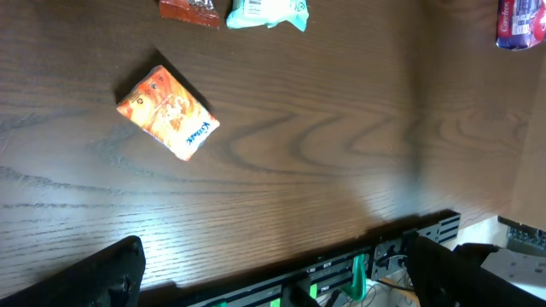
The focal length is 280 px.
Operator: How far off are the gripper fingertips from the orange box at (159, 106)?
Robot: 184 mm.
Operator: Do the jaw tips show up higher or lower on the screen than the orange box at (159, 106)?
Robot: Lower.
